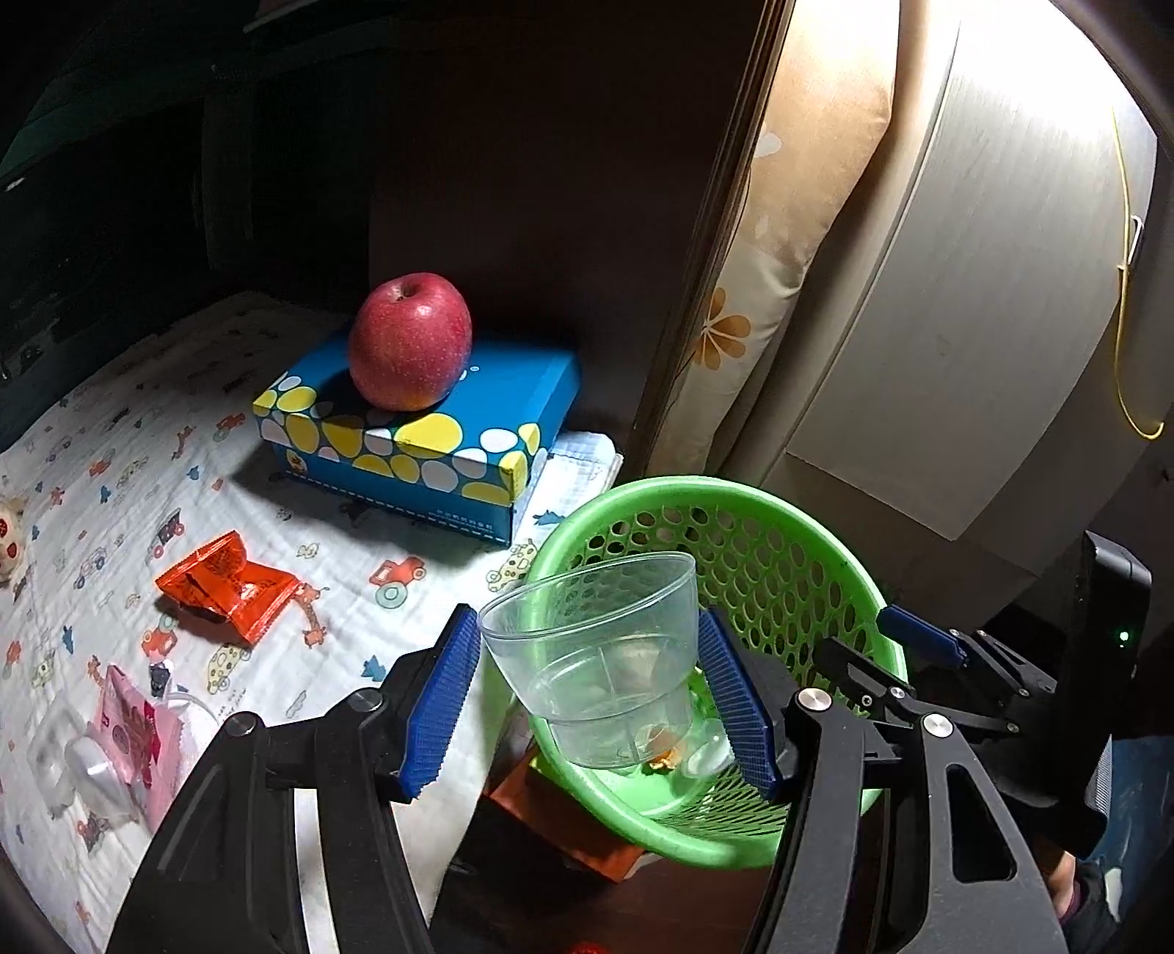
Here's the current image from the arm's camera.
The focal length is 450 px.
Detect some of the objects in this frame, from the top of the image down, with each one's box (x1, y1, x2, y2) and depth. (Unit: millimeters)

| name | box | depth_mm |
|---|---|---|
| red apple | [349, 272, 471, 412] | 237 |
| blue cardboard box | [253, 331, 580, 545] | 258 |
| green plastic basket | [528, 476, 906, 868] | 353 |
| red snack wrapper | [156, 531, 300, 646] | 226 |

